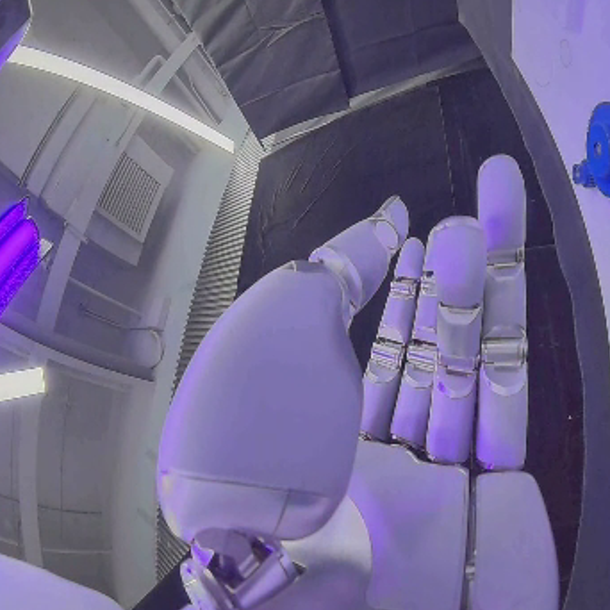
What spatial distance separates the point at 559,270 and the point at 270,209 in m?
1.23

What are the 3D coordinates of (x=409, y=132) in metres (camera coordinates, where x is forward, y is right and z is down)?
(0.846, 0.418, -0.578)

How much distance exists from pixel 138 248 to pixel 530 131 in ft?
7.09

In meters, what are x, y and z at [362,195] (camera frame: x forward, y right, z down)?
(0.890, 0.220, -0.345)

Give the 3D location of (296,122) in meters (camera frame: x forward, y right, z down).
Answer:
(1.248, -0.068, -0.837)

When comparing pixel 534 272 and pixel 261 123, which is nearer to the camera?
pixel 534 272

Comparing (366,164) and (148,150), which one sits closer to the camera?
(366,164)

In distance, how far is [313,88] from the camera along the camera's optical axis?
105.5 centimetres

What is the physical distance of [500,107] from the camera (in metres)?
0.62

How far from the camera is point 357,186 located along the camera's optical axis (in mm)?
921

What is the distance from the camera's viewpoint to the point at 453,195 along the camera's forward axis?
0.67 meters

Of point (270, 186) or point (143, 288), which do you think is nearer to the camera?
point (270, 186)

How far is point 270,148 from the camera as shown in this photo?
4.696 ft

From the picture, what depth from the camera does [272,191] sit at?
1250 mm

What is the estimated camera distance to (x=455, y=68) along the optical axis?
2.595ft

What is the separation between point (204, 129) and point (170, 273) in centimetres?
87.0

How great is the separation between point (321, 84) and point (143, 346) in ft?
5.66

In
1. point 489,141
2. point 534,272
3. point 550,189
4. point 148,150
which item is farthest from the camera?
point 148,150

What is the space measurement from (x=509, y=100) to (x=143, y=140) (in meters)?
2.24

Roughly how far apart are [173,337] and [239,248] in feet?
2.14

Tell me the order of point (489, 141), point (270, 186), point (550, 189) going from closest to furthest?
point (550, 189), point (489, 141), point (270, 186)

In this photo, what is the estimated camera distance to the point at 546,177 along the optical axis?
18.4cm

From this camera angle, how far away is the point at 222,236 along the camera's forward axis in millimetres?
1414
